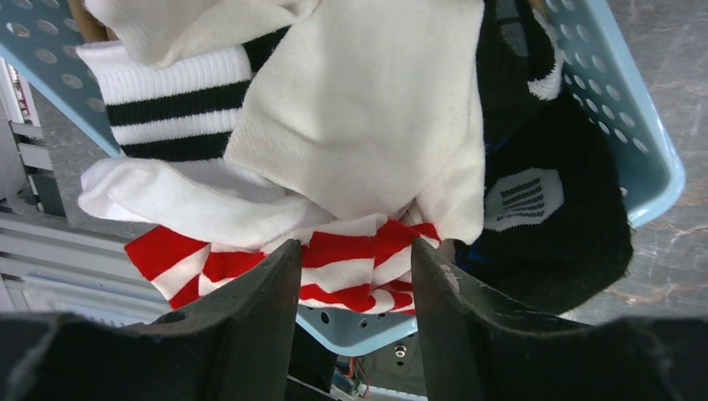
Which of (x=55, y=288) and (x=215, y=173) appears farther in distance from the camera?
(x=55, y=288)

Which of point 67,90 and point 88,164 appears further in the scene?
point 88,164

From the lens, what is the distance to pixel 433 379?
0.10 meters

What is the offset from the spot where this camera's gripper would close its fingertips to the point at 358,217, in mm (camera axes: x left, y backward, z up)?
(-1, -9, 12)

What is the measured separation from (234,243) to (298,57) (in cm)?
8.4

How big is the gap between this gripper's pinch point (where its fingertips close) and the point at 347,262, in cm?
0.8

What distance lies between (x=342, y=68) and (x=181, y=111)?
6.6 centimetres

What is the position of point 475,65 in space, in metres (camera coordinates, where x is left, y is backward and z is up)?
(-0.043, -0.134, 0.051)

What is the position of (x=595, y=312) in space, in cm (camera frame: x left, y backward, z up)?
(-19.6, -29.6, -9.2)

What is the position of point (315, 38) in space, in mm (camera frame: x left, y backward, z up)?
(15, -124, 56)

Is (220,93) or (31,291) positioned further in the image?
(31,291)

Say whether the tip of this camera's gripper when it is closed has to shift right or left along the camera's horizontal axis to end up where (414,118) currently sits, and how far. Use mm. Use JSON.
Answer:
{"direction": "right", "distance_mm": 24}

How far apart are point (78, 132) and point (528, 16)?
31.3 centimetres

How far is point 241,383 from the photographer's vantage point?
2.77 inches

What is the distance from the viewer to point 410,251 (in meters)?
0.15

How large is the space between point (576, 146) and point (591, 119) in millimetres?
28

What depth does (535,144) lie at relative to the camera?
0.657ft

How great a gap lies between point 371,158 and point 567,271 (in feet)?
0.32

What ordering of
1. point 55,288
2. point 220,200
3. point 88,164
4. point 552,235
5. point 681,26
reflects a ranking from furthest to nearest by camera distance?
1. point 55,288
2. point 88,164
3. point 681,26
4. point 552,235
5. point 220,200

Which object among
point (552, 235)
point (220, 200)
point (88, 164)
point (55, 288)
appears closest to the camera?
point (220, 200)

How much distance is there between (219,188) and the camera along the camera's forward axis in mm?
137

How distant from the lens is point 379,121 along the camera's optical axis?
0.14m

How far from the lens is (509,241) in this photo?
6.79 inches

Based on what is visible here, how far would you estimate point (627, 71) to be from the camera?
13.8 cm

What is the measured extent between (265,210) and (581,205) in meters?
0.14

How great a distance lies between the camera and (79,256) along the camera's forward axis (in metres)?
0.33

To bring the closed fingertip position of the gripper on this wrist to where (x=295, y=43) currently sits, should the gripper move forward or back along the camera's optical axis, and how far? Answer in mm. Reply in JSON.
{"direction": "back", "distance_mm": 22}
